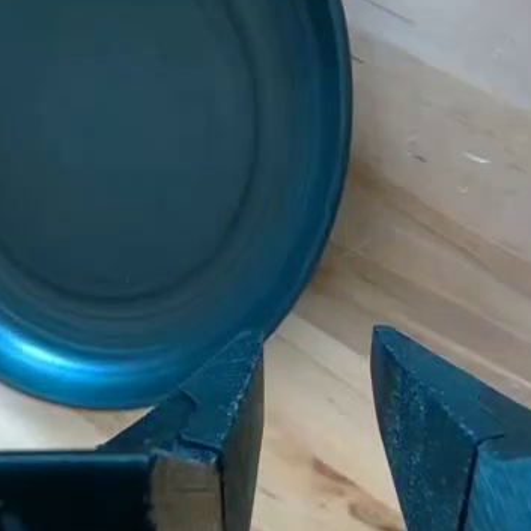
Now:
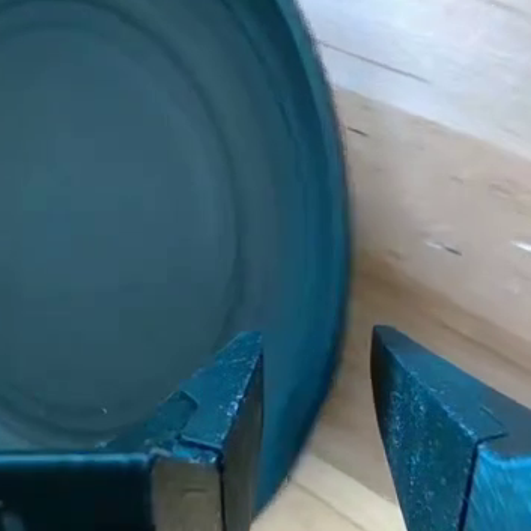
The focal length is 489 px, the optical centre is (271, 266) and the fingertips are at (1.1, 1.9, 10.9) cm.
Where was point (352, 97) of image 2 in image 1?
[354, 30]
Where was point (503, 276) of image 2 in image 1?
[454, 179]
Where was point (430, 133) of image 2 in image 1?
[410, 64]
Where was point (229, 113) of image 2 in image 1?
[254, 34]
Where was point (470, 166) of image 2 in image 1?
[437, 93]
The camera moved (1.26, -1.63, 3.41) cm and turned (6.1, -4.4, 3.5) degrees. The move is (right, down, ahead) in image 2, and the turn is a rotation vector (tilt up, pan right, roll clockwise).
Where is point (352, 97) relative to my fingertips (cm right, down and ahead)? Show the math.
Match in image 1: (354, 30)
Lens distortion: small
With the camera's turn undone = (354, 30) rotated by (-6.1, 4.4, -3.5) degrees = (376, 83)
Disparity in x = 376 - 352 = 24 px
Pixels from centre = 376 - 271 = 105 px
Depth = (focal length * move right - pixels from centre * move ahead) / disparity = (489 * 1.26 - 105 * 3.41) / 24 = (616.14 - 358.05) / 24 = 258.09 / 24 = 10.8 cm
Right of the camera = (x - centre x) * depth / focal length = (352 - 271) * 10.8 / 489 = 1.8 cm
Down from the camera = (y - centre y) * depth / focal length = (97 - 266) * 10.8 / 489 = -3.7 cm
From the fingertips = (right, down, depth) - fingertips = (1.8, -3.7, 10.8) - (1.1, 1.9, 10.9) = (0.7, -5.6, -0.1) cm
Between the fingers? no
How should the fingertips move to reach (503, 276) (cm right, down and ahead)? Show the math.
Match in image 1: (454, 179)
Lens distortion: small
With the camera's turn undone = (454, 179) rotated by (-6.1, 4.4, -3.5) degrees = (491, 218)
Disparity in y = 218 - 276 = -58 px
Pixels from centre = 218 - 266 = -48 px
Depth = (focal length * move down - pixels from centre * move ahead) / disparity = (489 * (-1.63) - (-48) * 3.41) / (-58) = (-797.07 - (-163.68)) / (-58) = -633.39 / (-58) = 10.9 cm
Right of the camera = (x - centre x) * depth / focal length = (503 - 271) * 10.9 / 489 = 5.2 cm
Down from the camera = (y - centre y) * depth / focal length = (276 - 266) * 10.9 / 489 = 0.2 cm
From the fingertips = (right, down, depth) - fingertips = (5.2, 0.2, 10.9) - (1.1, 1.9, 10.9) = (4.1, -1.7, 0.0) cm
Between the fingers? maybe
